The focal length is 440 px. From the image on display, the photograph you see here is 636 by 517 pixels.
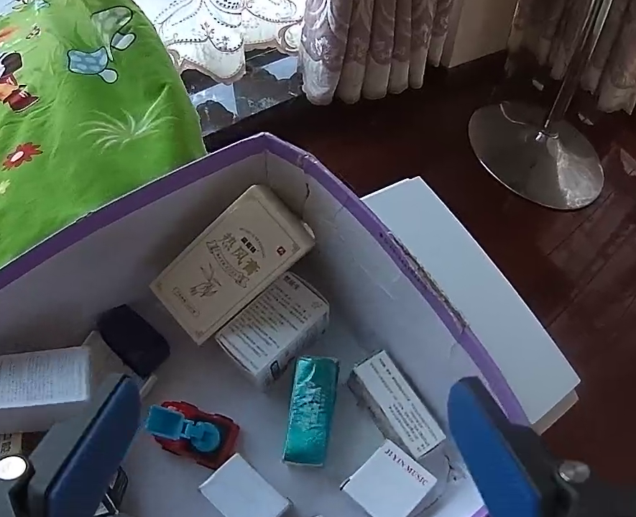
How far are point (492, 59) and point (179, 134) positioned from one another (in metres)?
1.335

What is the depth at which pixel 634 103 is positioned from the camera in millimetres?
1098

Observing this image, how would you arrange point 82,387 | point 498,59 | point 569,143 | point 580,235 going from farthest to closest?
point 498,59 > point 569,143 > point 580,235 > point 82,387

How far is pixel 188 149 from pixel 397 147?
91.0 cm

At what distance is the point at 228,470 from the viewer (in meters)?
0.229

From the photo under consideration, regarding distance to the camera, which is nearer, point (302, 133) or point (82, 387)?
point (82, 387)

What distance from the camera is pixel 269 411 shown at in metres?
0.285

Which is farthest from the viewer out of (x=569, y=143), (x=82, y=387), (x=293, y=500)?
(x=569, y=143)

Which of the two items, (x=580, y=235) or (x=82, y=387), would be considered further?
(x=580, y=235)

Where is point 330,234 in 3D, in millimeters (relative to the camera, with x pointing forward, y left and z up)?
(280, -8, 15)

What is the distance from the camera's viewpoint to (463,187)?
1053 millimetres

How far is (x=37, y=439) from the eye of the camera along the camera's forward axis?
23.1cm

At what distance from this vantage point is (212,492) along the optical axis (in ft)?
0.727

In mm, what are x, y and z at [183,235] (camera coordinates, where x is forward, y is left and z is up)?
(288, 90, 16)

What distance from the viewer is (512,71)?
1.346 metres

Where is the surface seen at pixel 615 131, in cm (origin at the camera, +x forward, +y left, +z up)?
(121.2, -101.6, 42.6)

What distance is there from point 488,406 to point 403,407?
173mm

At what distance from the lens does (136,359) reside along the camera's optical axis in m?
0.275

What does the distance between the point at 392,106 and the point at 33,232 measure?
1.118 meters

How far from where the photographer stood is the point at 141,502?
0.792ft

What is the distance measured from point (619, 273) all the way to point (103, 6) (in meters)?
1.154

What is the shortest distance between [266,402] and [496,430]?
0.224 meters

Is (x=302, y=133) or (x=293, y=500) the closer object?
(x=293, y=500)
